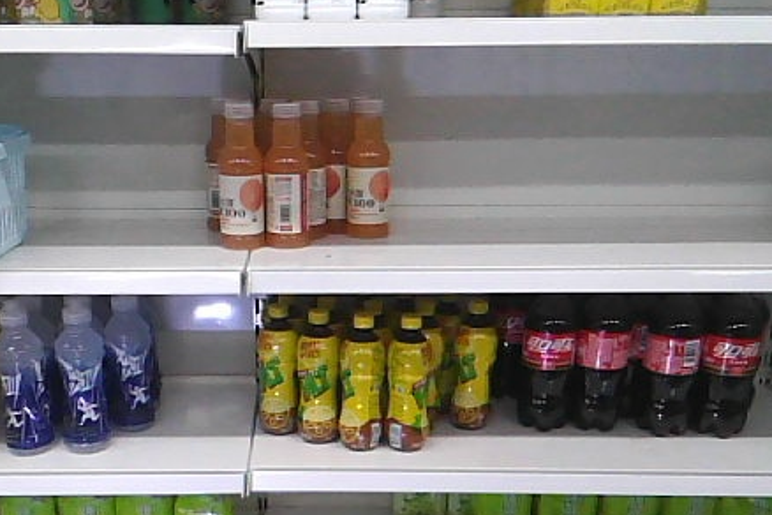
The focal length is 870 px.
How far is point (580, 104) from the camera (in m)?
1.252
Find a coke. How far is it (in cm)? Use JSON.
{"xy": [552, 325], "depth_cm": 115.3}
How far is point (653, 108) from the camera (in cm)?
127.7
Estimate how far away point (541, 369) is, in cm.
117.2
